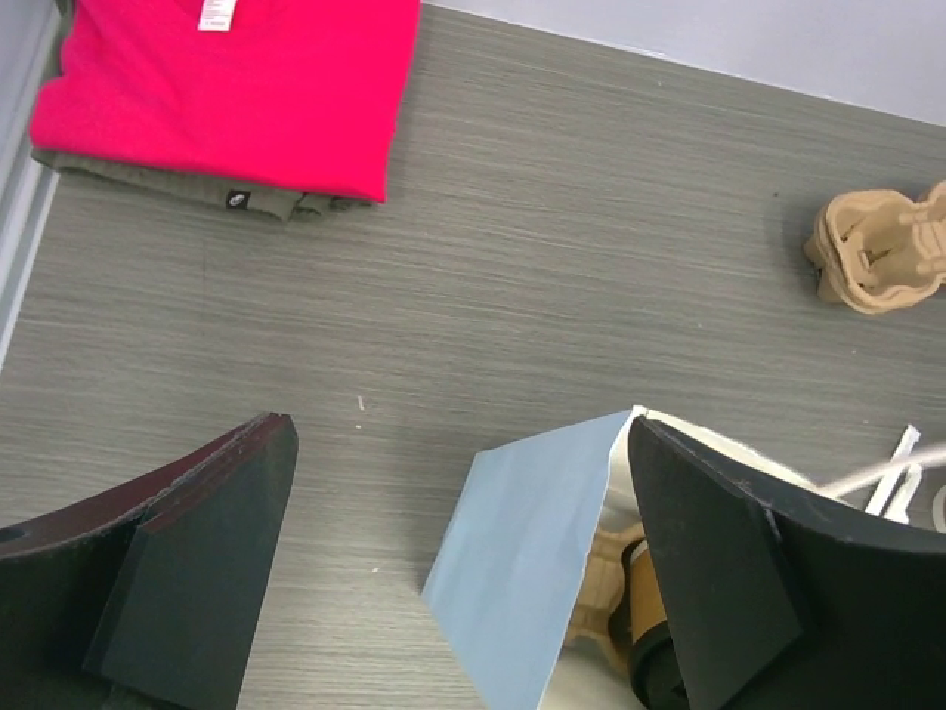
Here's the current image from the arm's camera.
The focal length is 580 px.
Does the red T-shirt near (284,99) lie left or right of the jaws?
Left, I think.
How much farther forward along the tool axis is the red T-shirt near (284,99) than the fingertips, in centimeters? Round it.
33 cm in the pointing direction.
